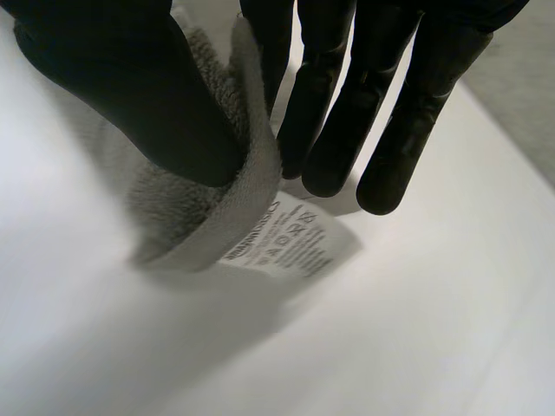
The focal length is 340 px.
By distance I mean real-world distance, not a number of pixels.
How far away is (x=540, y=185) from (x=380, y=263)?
0.462 meters

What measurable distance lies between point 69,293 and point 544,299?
0.496 meters

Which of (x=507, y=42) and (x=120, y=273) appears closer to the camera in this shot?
(x=120, y=273)

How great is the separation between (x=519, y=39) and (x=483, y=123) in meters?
0.146

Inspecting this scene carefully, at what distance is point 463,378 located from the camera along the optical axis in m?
0.295

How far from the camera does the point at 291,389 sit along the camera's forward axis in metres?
0.229

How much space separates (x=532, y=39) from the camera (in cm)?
56.0

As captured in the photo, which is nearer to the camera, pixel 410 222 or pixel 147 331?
pixel 147 331

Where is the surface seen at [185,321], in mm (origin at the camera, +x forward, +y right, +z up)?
(217, -57, -74)

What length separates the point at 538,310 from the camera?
15.36 inches

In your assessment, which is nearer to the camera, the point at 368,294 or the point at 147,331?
the point at 147,331

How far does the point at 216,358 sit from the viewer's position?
8.54 inches

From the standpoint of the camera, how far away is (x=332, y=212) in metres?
0.307

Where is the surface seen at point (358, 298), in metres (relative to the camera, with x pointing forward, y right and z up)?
(0.279, 0.069, -0.076)

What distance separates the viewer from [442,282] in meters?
0.335

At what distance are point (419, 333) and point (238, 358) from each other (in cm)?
16.4

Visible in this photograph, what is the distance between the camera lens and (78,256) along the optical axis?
0.683 feet
